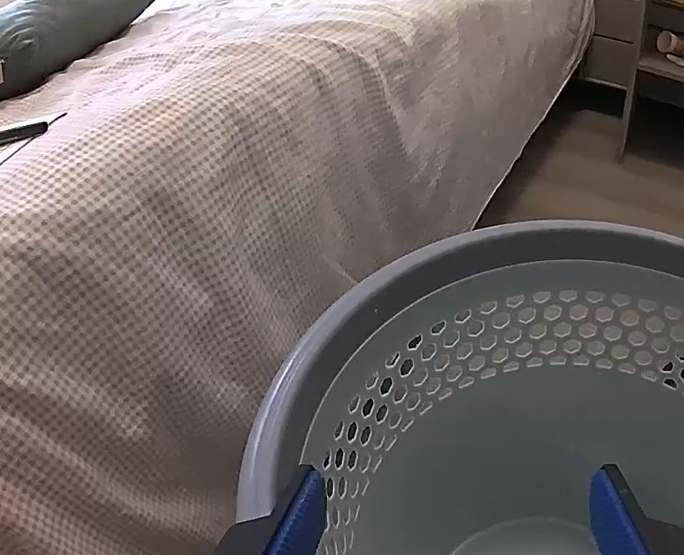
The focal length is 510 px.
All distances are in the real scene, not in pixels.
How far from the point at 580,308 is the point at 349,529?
161 mm

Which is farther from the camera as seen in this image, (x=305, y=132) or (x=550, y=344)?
(x=305, y=132)

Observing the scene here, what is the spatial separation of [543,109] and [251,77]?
882 millimetres

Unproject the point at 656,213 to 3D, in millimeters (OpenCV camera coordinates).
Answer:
(712, -173, 1023)

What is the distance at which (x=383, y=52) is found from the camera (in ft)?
1.606

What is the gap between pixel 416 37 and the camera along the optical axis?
53.5 centimetres

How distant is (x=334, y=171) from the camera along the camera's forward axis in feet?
1.518

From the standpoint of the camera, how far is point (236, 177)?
0.371 m

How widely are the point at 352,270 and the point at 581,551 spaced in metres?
0.345

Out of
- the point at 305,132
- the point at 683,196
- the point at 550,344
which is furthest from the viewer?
the point at 683,196

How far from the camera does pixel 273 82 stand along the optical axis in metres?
0.395

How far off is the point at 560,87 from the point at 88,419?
1.234 m

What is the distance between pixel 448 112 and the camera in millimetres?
635

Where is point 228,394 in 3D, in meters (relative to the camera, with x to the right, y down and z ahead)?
(-0.090, 0.087, 0.385)

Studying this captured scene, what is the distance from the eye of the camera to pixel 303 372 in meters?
0.183

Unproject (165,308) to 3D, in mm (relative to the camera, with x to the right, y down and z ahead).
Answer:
(-119, 17, 329)

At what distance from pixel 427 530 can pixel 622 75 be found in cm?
150.9

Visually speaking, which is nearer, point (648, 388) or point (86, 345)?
point (648, 388)

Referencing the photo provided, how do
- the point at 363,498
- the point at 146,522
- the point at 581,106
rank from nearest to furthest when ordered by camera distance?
the point at 363,498 < the point at 146,522 < the point at 581,106

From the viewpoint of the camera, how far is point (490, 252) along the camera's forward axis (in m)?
0.233

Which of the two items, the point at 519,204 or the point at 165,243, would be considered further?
the point at 519,204

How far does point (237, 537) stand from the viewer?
0.089m

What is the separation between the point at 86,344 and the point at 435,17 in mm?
525
